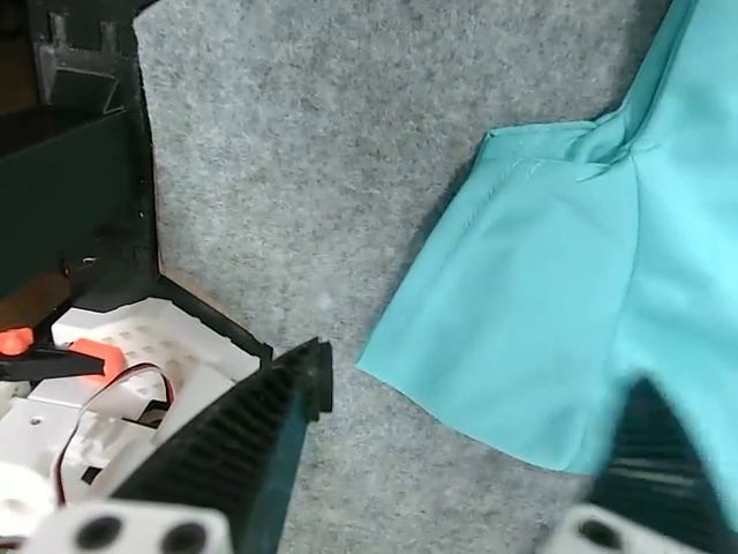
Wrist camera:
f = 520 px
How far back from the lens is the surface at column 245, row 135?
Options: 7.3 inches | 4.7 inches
7.3 inches
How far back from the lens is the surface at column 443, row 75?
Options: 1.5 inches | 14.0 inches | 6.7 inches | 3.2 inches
6.7 inches
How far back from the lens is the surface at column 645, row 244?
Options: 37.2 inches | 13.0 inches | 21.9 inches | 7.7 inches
7.7 inches
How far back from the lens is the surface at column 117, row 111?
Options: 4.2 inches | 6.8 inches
6.8 inches
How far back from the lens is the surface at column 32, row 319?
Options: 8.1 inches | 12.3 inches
8.1 inches
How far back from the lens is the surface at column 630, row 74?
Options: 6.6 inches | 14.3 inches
6.6 inches
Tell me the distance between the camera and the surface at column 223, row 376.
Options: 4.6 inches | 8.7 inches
8.7 inches
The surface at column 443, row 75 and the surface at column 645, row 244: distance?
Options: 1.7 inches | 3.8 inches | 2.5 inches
3.8 inches
